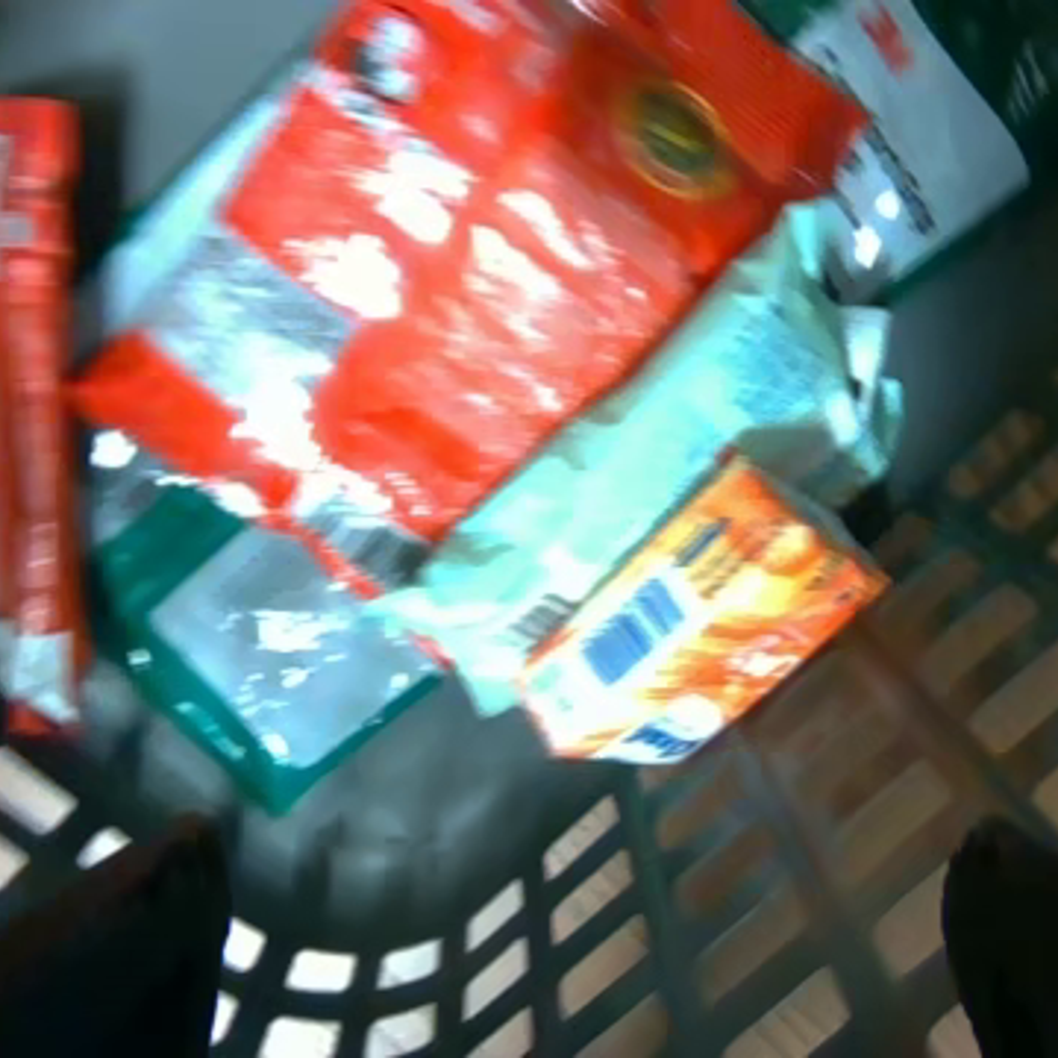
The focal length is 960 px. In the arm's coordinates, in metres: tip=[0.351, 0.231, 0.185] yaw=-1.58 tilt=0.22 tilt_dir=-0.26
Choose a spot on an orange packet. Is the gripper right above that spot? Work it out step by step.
Orange packet: pixel (745, 583)
Spot straight below the gripper: (545, 549)
Error right in the picture ≈ 0.043 m
Error up in the picture ≈ -0.004 m
Picture right, in the arm's axes = (cos(yaw), sin(yaw)) = (cos(-1.58), sin(-1.58)) = (-0.009, -1.000)
Picture up, in the arm's axes = (-sin(yaw), cos(yaw)) = (1.000, -0.009)
Move = error right · picture right + error up · picture up = 0.043 · (-0.009, -1.000) + (-0.004) · (1.000, -0.009) = (-0.004, -0.043) m
New position = tip + move = (0.351, 0.231) + (-0.004, -0.043) = (0.347, 0.188) m
Distance to move = √((-0.004)² + (-0.043)²) = 0.043 m
Lined up (within 0.02 m)? 0.043 ≥ 0.02, so no
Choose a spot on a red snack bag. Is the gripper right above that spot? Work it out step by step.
Red snack bag: pixel (16, 174)
Spot straight below the gripper: (545, 549)
Error right in the picture ≈ -0.119 m
Error up in the picture ≈ 0.081 m
Picture right, in the arm's axes = (cos(yaw), sin(yaw)) = (cos(-1.58), sin(-1.58)) = (-0.009, -1.000)
Picture up, in the arm's axes = (-sin(yaw), cos(yaw)) = (1.000, -0.009)
Move = error right · picture right + error up · picture up = -0.119 · (-0.009, -1.000) + 0.081 · (1.000, -0.009) = (0.082, 0.118) m
New position = tip + move = (0.351, 0.231) + (0.082, 0.118) = (0.433, 0.349) m
Distance to move = √(0.082² + 0.118²) = 0.144 m
Lined up (within 0.02 m)? 0.144 ≥ 0.02, so no
